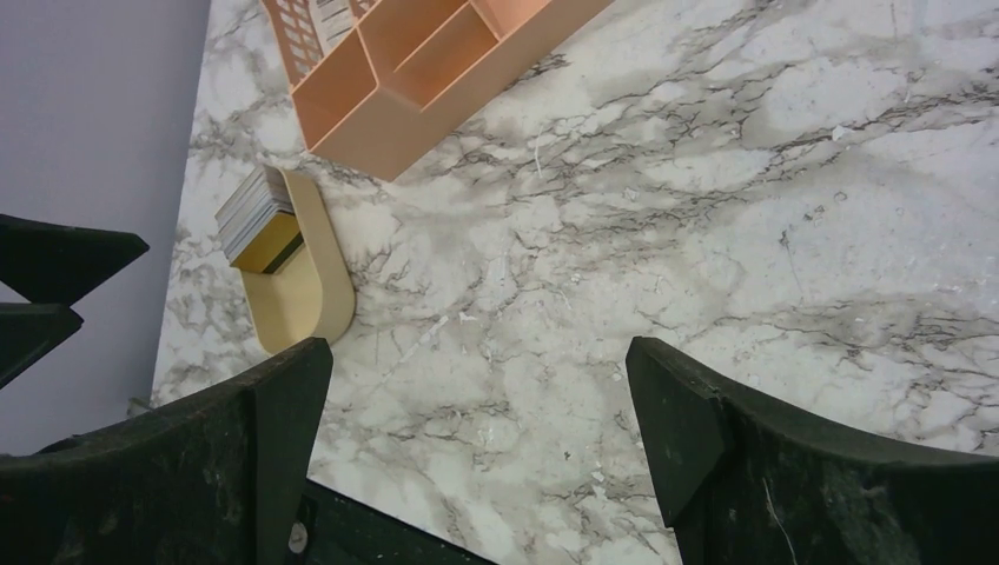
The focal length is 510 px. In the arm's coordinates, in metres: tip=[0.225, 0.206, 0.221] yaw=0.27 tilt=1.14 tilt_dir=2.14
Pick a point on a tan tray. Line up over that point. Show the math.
Tan tray: pixel (299, 299)
Going straight down, the gripper lands at: (667, 361)
Offset right in the image ≈ -0.360 m
Offset up in the image ≈ 0.069 m
Image right, in the arm's axes = (cos(yaw), sin(yaw)) = (cos(0.27), sin(0.27)) = (0.964, 0.267)
Image up, in the arm's axes = (-sin(yaw), cos(yaw)) = (-0.267, 0.964)
Move = offset right × image right + offset up × image up = -0.360 × (0.964, 0.267) + 0.069 × (-0.267, 0.964) = (-0.365, -0.030) m
New position = tip + move = (0.225, 0.206) + (-0.365, -0.030) = (-0.140, 0.176) m
Length of the move = √((-0.365)² + (-0.030)²) = 0.366 m
Lined up already (within 0.02 m)? 0.366 ≥ 0.02, so no
